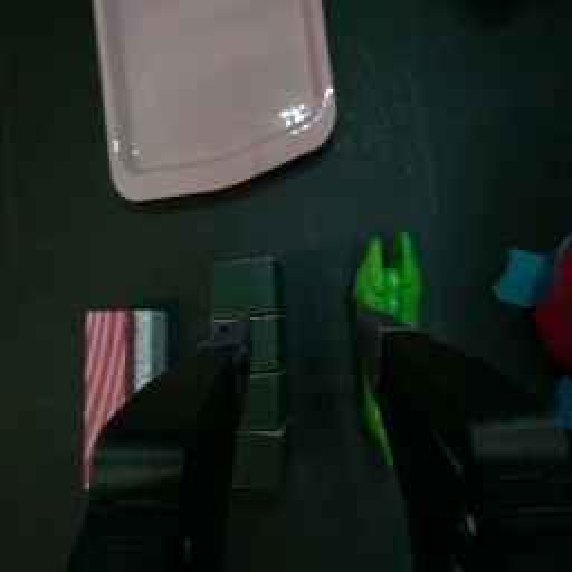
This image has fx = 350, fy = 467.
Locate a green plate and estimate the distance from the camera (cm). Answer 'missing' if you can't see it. missing
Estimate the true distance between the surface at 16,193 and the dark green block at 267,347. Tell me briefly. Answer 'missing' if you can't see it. Approximately 20.0 cm.
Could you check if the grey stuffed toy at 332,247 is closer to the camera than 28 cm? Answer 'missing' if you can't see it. missing
